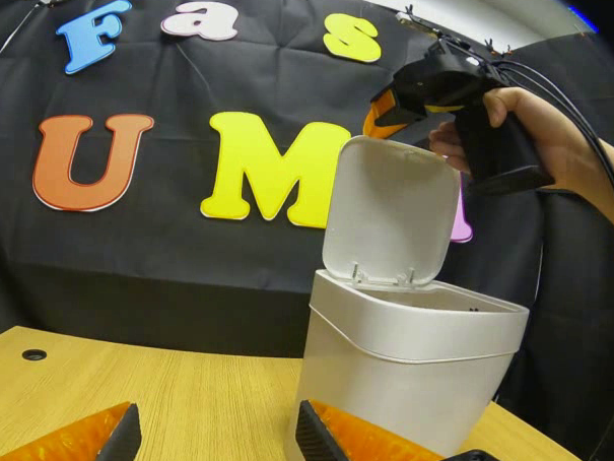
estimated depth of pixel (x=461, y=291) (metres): 0.348
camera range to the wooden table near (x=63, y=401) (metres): 0.291
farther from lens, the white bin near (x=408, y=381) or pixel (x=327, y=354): pixel (x=327, y=354)
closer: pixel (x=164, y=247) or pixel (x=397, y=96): pixel (x=397, y=96)
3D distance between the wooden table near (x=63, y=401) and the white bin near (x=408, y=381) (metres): 0.437
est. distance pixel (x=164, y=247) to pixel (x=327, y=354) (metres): 0.456
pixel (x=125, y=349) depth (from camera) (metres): 0.510
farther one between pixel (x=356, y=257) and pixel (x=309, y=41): pixel (x=309, y=41)
